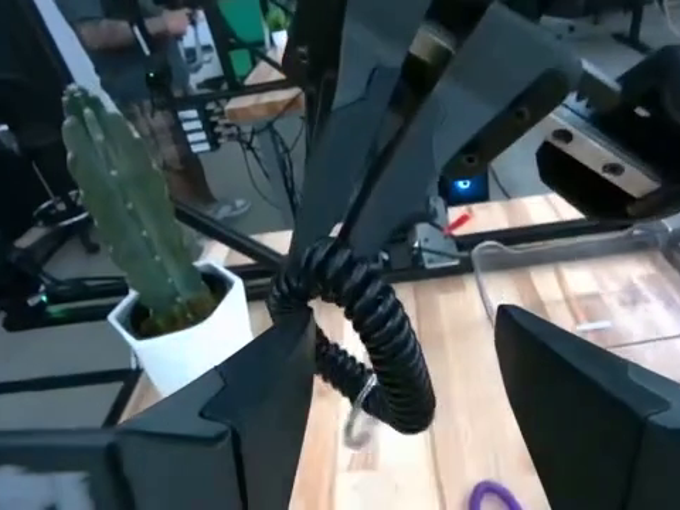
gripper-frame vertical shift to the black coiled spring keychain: up by 1.7 cm
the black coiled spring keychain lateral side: left
